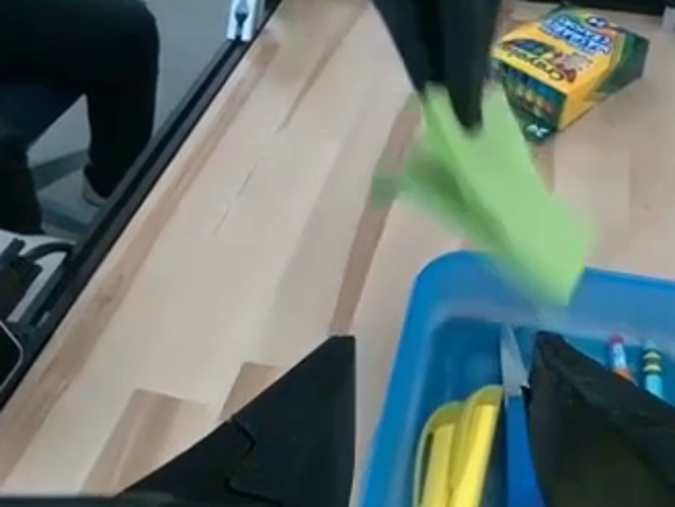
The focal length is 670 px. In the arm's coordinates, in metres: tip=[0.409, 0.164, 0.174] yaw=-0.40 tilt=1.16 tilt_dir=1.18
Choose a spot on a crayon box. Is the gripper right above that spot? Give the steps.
Crayon box: at (567, 62)
Going straight down, the gripper lands: below the picture
Error right in the picture: about 0.106 m
Error up in the picture: about 0.326 m
Picture right, in the arm's axes = (cos(yaw), sin(yaw)) = (cos(-0.40), sin(-0.40)) = (0.921, -0.389)
Picture up, in the arm's axes = (-sin(yaw), cos(yaw)) = (0.389, 0.921)
Move = error right * picture right + error up * picture up = 0.106 * (0.921, -0.389) + 0.326 * (0.389, 0.921) = (0.224, 0.259) m
Goal = tip + move = (0.409, 0.164) + (0.224, 0.259) = (0.633, 0.423) m
Distance to move = sqrt(0.224^2 + 0.259^2) = 0.342 m
Lined up (within 0.02 m)? 0.342 >= 0.02, so no
